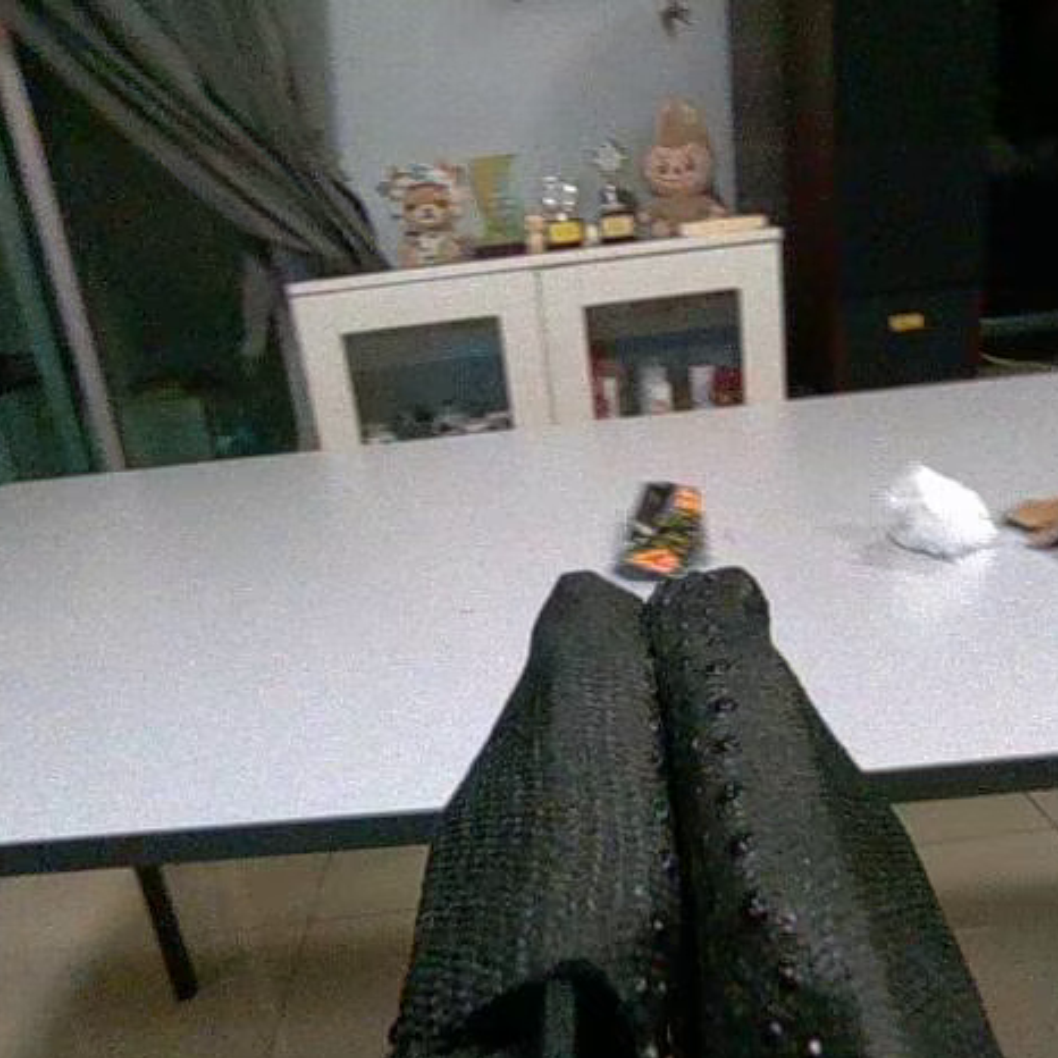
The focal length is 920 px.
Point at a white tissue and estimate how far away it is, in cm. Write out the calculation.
Pixel: (938, 516)
Opposite edges: (885, 493), (990, 541)
Apparent size = sqrt((990 - 885)^2 + (541 - 493)^2) = 115 px
True size ≈ 6.9 cm
Distance from the camera = focal length * true size / apparent size = 920 * 6.9 / 115 = 55.2 cm
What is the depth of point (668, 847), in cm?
6.3
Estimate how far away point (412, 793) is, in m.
0.371
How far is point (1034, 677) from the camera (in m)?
0.401
